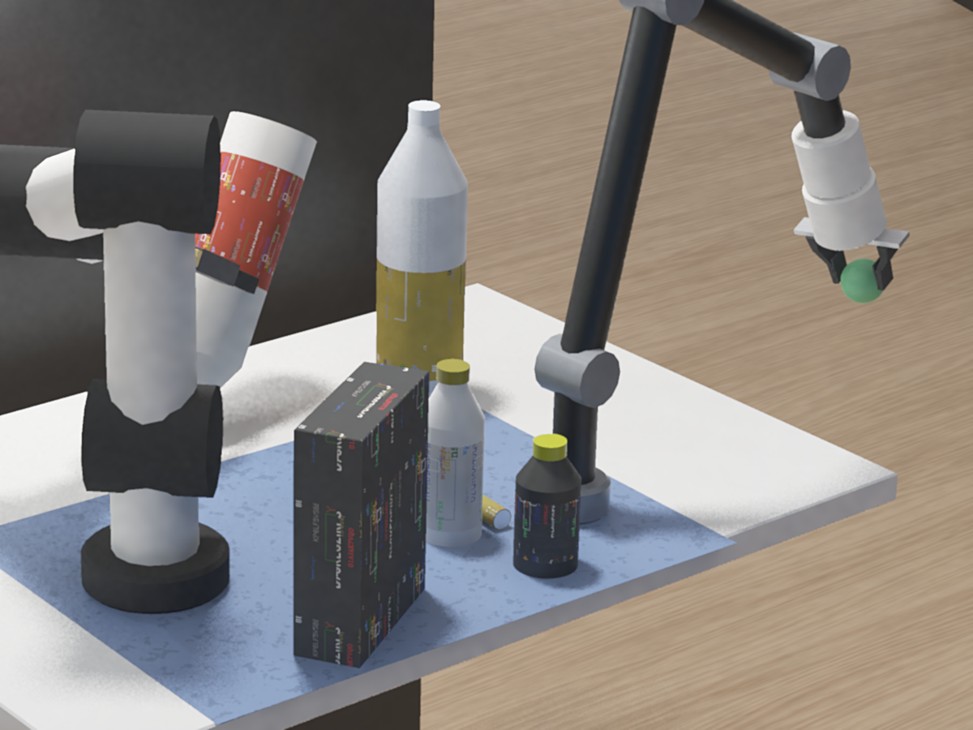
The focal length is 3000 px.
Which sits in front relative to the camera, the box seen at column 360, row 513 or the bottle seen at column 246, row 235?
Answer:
box
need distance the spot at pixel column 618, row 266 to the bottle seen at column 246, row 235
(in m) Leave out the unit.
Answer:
0.39
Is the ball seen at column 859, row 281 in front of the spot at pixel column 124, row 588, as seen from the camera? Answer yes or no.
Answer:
No
